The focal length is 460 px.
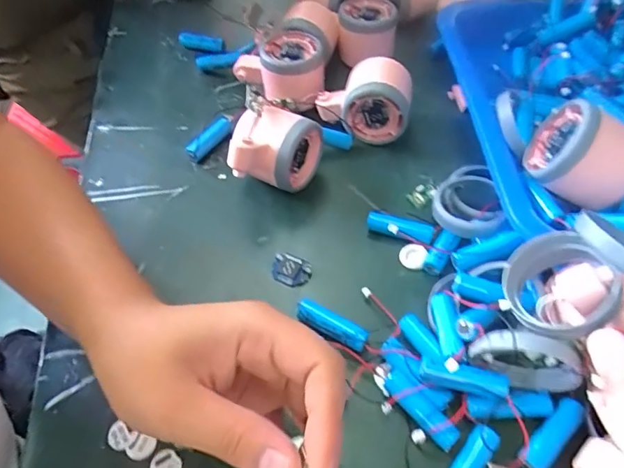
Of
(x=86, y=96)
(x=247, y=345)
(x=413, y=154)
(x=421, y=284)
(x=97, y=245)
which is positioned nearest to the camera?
(x=247, y=345)

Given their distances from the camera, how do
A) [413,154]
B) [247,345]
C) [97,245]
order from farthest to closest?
[413,154], [97,245], [247,345]

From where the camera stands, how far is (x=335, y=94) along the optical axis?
401 mm

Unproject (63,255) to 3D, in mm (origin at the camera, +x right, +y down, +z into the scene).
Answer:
(-129, 11, 248)

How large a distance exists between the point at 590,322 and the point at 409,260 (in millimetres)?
128

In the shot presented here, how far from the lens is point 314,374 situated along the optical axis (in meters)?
0.171

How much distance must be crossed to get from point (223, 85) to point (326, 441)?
0.386m

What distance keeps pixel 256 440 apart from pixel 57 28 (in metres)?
0.682

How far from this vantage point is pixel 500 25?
45.9 cm

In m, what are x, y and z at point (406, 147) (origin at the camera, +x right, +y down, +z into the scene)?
(0.085, -0.077, 0.407)

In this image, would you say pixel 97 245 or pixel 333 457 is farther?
pixel 97 245

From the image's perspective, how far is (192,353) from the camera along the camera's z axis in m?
0.185

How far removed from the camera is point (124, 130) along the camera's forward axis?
432 millimetres

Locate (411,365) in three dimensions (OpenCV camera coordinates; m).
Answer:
(0.060, 0.079, 0.271)

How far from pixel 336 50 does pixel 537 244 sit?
0.294m

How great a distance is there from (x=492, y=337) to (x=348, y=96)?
23.3 cm

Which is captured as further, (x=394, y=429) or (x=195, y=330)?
(x=394, y=429)

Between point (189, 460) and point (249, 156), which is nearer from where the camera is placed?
point (189, 460)

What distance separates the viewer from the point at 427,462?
249 mm

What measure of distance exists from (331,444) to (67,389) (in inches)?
7.90

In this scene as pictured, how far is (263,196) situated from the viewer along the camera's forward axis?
0.374m

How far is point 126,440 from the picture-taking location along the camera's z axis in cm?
26.5

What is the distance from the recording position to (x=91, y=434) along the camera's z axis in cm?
26.9
